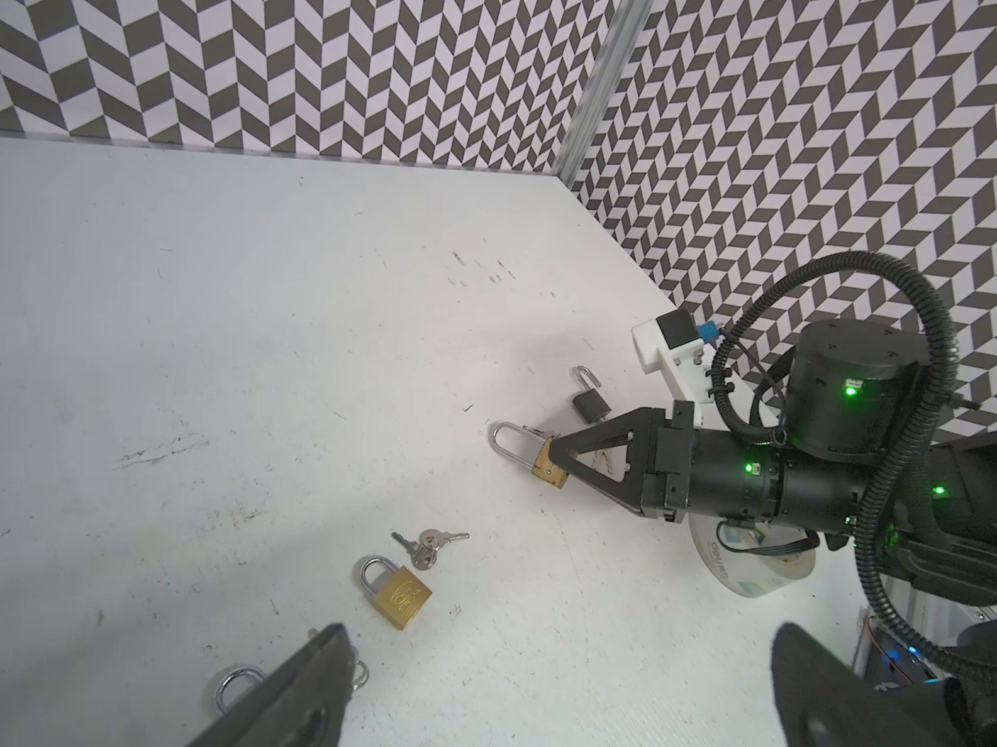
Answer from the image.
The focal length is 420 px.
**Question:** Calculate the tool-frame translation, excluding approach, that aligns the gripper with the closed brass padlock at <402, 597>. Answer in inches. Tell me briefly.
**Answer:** You'd move 3.4 inches to the left and 4.5 inches down.

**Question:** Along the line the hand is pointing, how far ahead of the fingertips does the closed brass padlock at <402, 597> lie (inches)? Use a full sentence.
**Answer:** Moving straight along its axis, the tool tip reaches the level of the closed brass padlock at <402, 597> after 4.4 inches.

